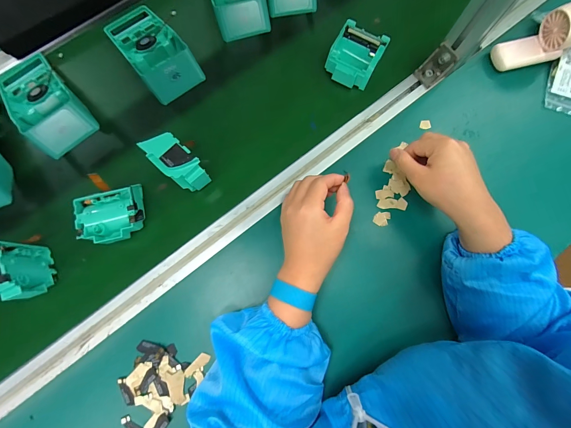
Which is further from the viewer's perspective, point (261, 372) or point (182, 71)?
point (182, 71)

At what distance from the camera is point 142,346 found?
0.357 meters

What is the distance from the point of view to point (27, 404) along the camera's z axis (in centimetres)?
34.2

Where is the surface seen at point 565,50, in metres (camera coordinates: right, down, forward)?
(0.423, -0.248, 0.420)

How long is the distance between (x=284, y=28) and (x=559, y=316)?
54.2 centimetres

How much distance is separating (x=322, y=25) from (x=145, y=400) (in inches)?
24.10

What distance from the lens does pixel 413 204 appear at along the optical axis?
1.306 ft

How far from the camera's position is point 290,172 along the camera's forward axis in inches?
16.00

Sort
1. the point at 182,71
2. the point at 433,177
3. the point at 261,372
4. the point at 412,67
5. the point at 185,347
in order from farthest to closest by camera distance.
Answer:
the point at 412,67, the point at 182,71, the point at 185,347, the point at 433,177, the point at 261,372

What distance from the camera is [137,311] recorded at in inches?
14.44

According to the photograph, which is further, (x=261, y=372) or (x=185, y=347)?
(x=185, y=347)

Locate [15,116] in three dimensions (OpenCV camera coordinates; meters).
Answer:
(-0.380, -0.137, 0.391)

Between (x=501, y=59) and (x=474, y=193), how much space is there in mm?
273

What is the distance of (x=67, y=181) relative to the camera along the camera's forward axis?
413mm

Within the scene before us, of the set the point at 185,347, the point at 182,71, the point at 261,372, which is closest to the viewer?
the point at 261,372

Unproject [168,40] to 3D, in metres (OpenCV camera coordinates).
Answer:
(-0.182, -0.270, 0.434)

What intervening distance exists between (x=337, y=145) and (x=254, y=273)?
0.224 m

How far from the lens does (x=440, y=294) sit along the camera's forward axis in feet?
1.233

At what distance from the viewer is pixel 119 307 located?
0.367 meters

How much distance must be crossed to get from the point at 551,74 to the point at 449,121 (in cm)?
17.4

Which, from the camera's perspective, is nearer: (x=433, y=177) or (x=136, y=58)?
(x=433, y=177)

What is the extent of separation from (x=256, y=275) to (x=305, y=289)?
3.70 inches

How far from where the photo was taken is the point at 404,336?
374 mm
